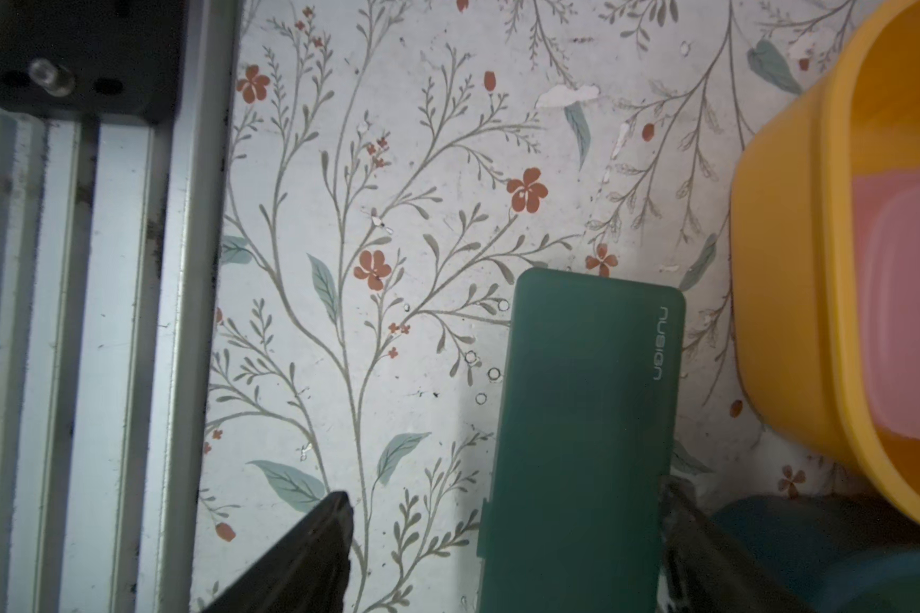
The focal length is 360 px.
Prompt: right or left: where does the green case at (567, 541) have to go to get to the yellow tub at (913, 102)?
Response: Right

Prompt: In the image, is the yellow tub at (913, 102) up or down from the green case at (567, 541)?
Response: Up

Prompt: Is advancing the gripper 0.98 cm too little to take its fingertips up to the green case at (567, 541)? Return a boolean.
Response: True

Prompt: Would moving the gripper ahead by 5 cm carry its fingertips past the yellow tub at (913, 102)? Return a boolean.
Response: False

